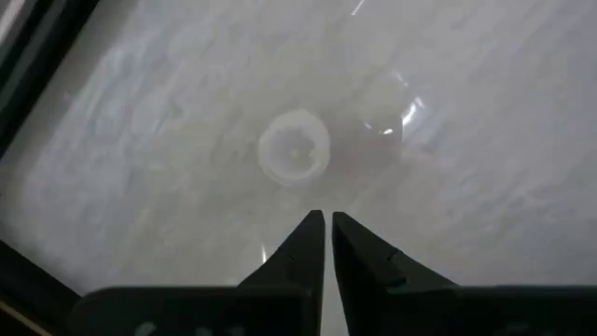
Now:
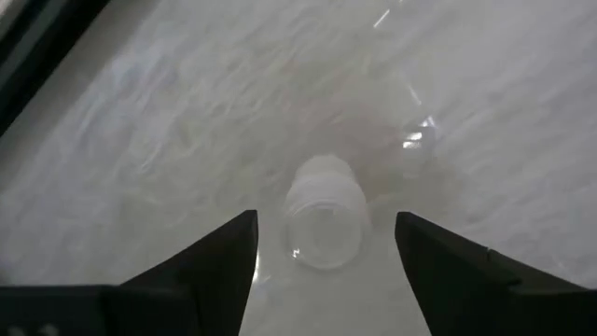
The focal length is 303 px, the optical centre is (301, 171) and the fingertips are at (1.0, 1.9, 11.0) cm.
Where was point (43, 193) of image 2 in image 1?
[58, 178]
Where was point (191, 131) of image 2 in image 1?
[182, 103]
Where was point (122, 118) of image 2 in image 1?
[122, 98]
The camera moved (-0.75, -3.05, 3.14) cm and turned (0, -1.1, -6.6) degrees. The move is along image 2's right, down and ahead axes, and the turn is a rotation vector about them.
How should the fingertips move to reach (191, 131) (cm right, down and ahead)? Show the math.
Same point in image 1: (182, 103)
Lens distortion: small
With the camera's turn undone = (182, 103) rotated by (0, 1.1, 6.6) degrees = (197, 91)
Disparity in y = 91 - 131 = -40 px
Pixels from centre = 91 - 171 = -80 px
Depth = (focal length × move down - pixels from centre × move ahead) / disparity = (303 × (-3.05) - (-80) × 3.14) / (-40) = (-924.15 - (-251.2)) / (-40) = -672.95 / (-40) = 16.8 cm
Right of the camera = (x - centre x) × depth / focal length = (191 - 301) × 16.8 / 303 = -6.1 cm
Down from the camera = (y - centre y) × depth / focal length = (131 - 171) × 16.8 / 303 = -2.2 cm
Offset = (right, down, depth) - fingertips = (-6.1, -2.2, 16.8) - (1.0, 1.9, 11.0) = (-7.1, -4.1, 5.8) cm
Between the fingers? no
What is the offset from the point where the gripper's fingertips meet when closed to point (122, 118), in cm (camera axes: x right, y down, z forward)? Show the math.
Same point in image 1: (122, 98)
Lens distortion: small
With the camera's turn undone = (122, 98) rotated by (0, 1.1, 6.6) degrees = (139, 79)
Disparity in y = 79 - 118 = -39 px
Pixels from centre = 79 - 171 = -92 px
Depth = (focal length × move down - pixels from centre × move ahead) / disparity = (303 × (-3.05) - (-92) × 3.14) / (-39) = (-924.15 - (-288.88)) / (-39) = -635.27 / (-39) = 16.3 cm
Right of the camera = (x - centre x) × depth / focal length = (122 - 301) × 16.3 / 303 = -9.6 cm
Down from the camera = (y - centre y) × depth / focal length = (118 - 171) × 16.3 / 303 = -2.9 cm
Offset = (right, down, depth) - fingertips = (-9.6, -2.9, 16.3) - (1.0, 1.9, 11.0) = (-10.6, -4.8, 5.3) cm
Between the fingers? no
